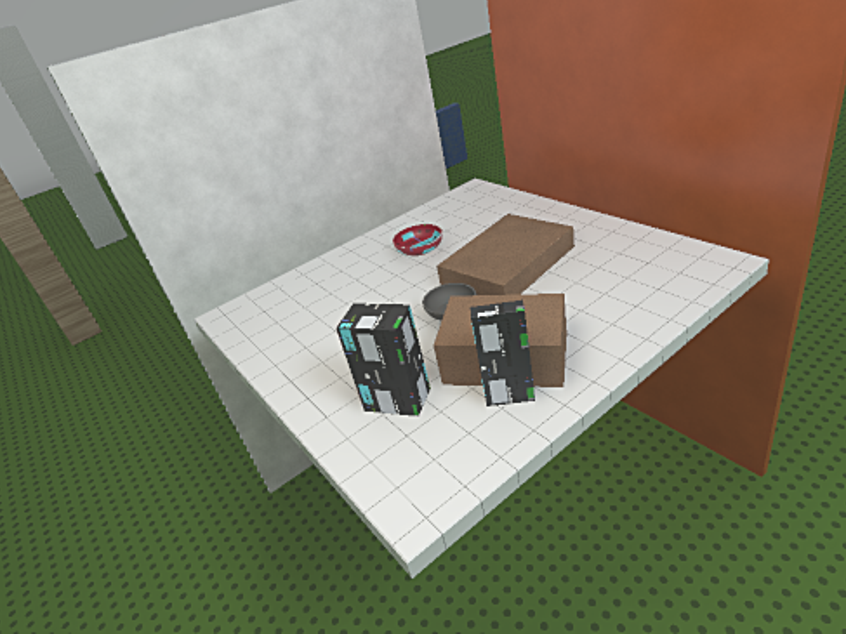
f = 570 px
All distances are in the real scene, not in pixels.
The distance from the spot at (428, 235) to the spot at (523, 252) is 0.26m.
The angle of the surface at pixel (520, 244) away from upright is 90 degrees.
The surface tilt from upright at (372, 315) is 90 degrees.
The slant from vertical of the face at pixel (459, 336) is 89 degrees.
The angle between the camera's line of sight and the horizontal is 34 degrees.
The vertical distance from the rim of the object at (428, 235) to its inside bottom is 0.02m.
